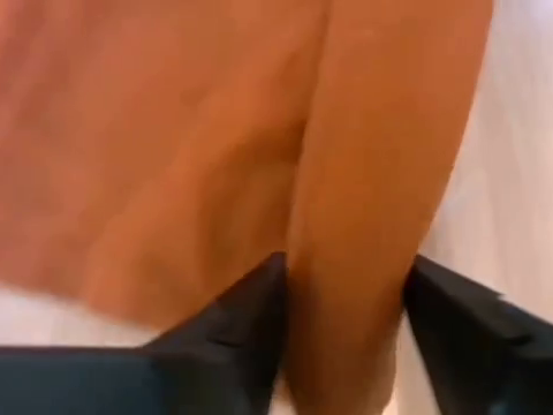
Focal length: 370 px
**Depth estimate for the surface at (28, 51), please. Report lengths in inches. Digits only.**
5

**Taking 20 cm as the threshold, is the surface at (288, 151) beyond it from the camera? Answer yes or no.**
No.

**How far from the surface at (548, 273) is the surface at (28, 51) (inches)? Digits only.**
8

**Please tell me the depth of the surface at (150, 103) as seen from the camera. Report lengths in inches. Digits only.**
5

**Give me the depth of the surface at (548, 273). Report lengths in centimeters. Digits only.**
14

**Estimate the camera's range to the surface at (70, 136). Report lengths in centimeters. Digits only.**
12

